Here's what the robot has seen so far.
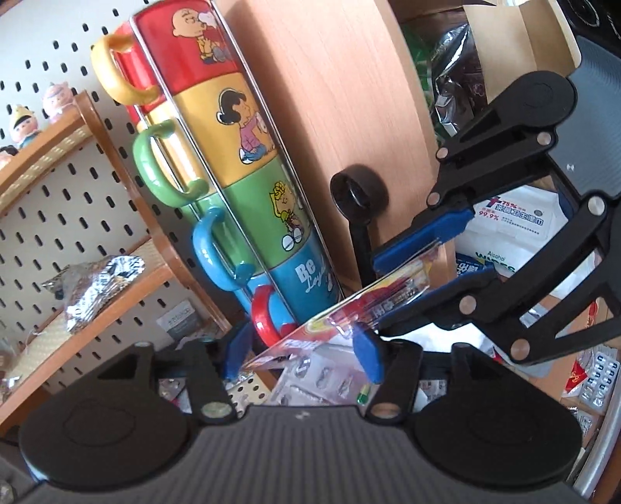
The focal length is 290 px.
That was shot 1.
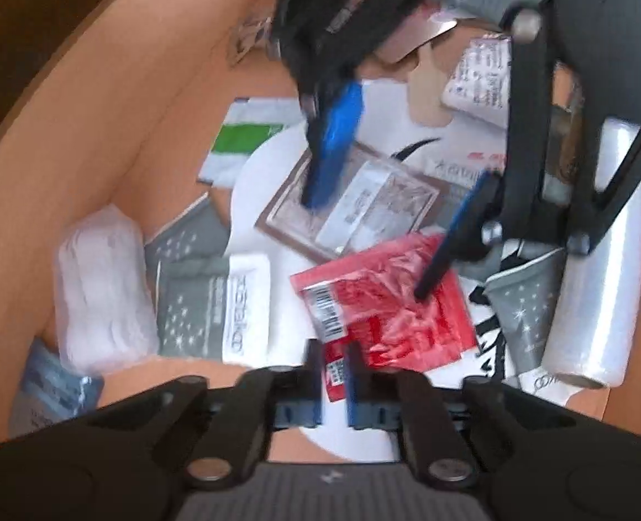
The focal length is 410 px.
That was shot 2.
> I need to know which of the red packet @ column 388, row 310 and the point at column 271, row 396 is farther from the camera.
red packet @ column 388, row 310
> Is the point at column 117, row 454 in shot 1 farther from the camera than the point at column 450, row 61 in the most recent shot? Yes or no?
no
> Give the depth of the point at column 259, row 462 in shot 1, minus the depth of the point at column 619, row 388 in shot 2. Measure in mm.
-101
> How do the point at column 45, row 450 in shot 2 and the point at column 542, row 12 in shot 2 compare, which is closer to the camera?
point at column 45, row 450 in shot 2
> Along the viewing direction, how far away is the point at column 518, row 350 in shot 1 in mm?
81
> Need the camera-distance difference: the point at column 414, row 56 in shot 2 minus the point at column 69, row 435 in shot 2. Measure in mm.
157
